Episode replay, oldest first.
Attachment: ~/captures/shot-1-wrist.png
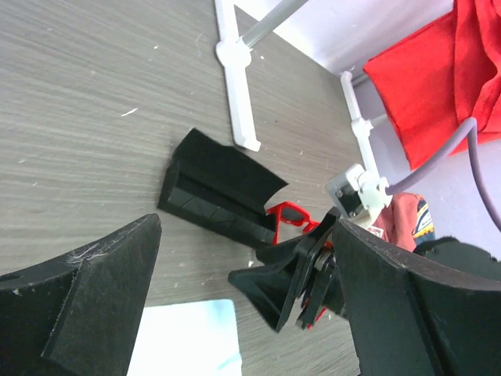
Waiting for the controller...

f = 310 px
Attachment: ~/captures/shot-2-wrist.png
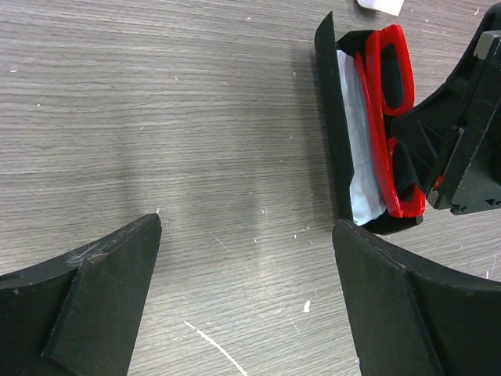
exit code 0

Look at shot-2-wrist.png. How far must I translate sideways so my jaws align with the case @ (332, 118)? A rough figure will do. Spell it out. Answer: right: seven centimetres
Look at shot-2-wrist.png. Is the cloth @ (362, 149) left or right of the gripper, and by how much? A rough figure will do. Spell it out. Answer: right: nine centimetres
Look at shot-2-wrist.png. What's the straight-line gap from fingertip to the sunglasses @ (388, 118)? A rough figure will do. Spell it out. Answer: sixteen centimetres
